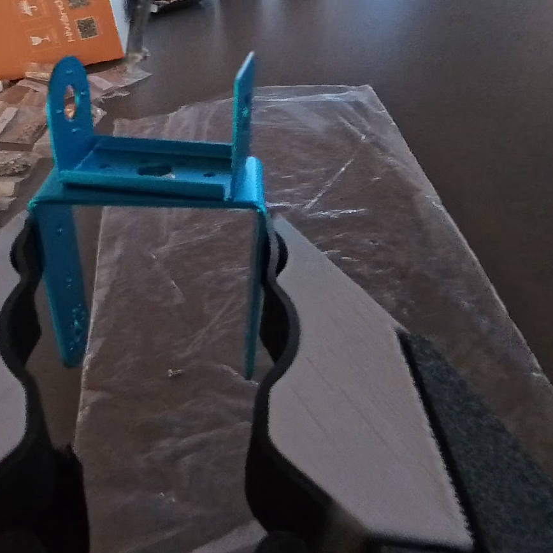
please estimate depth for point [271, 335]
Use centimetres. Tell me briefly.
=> The camera is separated from point [271, 335] by 11.2cm.
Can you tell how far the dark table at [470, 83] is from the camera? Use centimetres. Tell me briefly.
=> The camera is separated from the dark table at [470, 83] by 35.0cm.
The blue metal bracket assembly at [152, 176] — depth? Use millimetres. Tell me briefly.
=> The depth of the blue metal bracket assembly at [152, 176] is 113mm.
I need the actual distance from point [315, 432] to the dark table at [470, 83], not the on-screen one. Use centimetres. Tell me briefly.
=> As the crow flies, point [315, 432] to the dark table at [470, 83] is 32.5cm.
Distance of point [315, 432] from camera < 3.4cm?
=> Nope.
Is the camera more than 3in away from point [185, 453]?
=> Yep.
